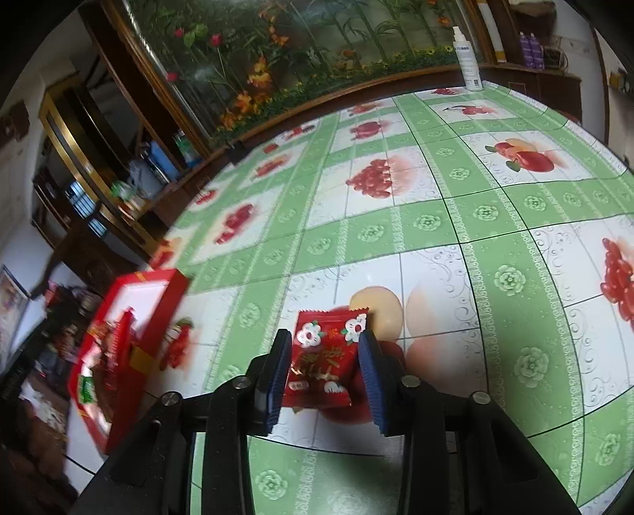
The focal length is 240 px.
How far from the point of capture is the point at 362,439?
0.105m

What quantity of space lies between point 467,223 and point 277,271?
0.551 feet

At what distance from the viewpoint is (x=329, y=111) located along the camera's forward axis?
41.80 inches

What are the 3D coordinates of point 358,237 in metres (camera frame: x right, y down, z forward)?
(0.030, -0.030, 0.204)

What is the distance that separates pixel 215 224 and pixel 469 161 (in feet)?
1.246

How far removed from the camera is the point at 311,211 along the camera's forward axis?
26.3 centimetres

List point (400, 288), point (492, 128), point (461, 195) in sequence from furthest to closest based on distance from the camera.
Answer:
1. point (492, 128)
2. point (461, 195)
3. point (400, 288)

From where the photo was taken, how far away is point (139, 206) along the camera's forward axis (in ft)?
4.882

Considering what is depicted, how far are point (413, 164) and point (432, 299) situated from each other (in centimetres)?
17.6

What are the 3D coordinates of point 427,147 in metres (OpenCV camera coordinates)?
(0.131, -0.158, 0.259)

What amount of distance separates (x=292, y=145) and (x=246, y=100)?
3.098ft

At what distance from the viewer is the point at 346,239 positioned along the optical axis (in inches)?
8.22

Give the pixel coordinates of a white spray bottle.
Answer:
(468, 60)

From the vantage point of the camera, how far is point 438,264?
0.153 metres

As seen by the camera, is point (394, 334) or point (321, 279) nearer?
point (394, 334)

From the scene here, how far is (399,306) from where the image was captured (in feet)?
0.484

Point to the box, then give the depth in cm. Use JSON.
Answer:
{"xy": [159, 313], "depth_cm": 23.8}

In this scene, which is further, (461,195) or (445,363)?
(461,195)

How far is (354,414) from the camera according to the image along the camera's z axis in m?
0.116
